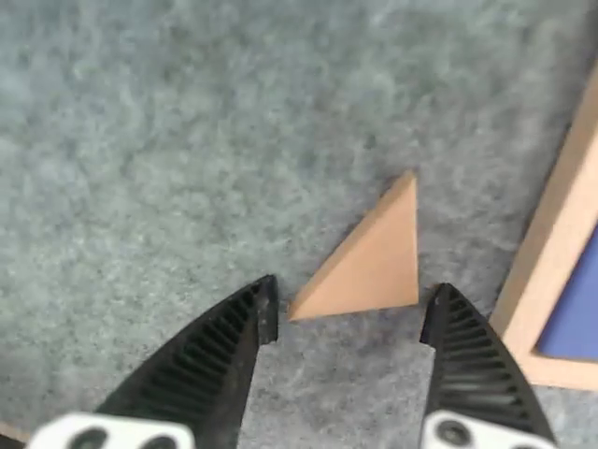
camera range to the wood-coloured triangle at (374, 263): 4.2 in
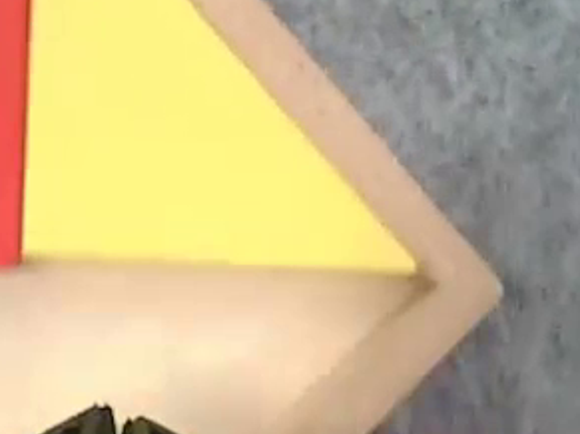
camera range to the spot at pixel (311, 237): 6.1 in
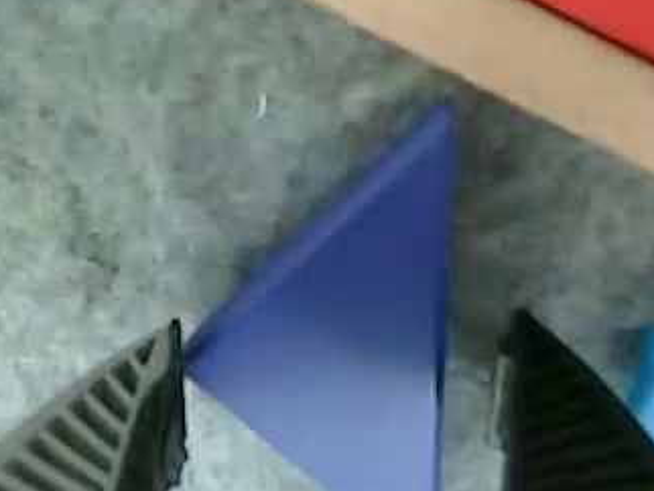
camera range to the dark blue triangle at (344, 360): 4.5 in
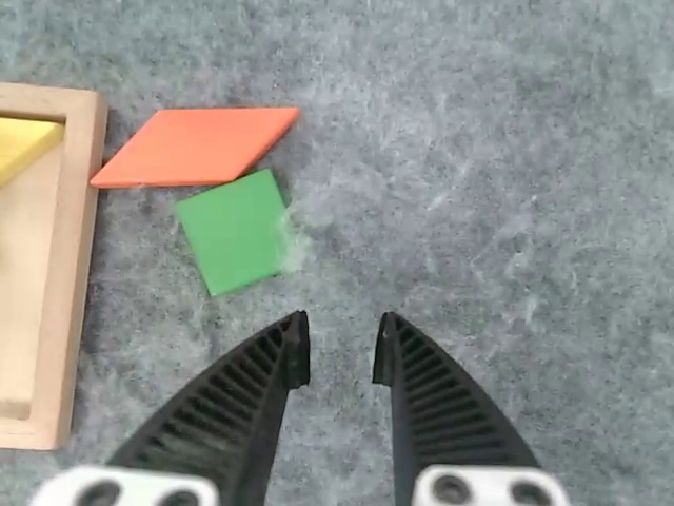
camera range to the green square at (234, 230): 6.5 in
